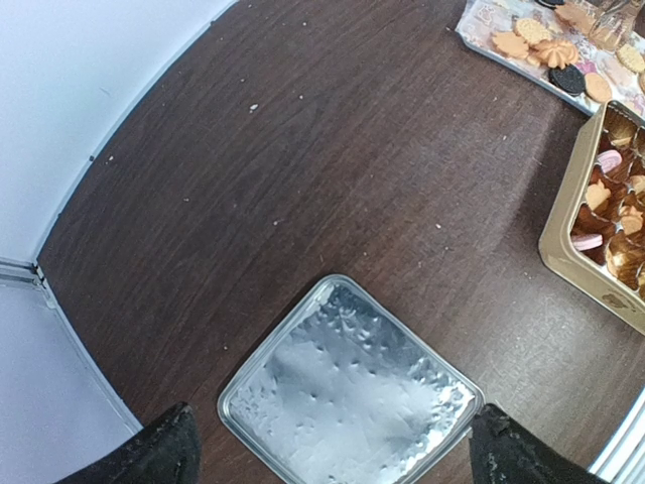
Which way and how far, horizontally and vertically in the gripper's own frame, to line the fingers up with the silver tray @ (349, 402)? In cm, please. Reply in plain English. The gripper should go 1.3 cm right and 15.1 cm down.
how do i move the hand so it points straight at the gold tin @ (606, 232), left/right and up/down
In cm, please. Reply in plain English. You'd go 23.5 cm right and 0.9 cm up.
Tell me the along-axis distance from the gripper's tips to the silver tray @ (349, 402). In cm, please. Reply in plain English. About 13.9 cm, forward only.
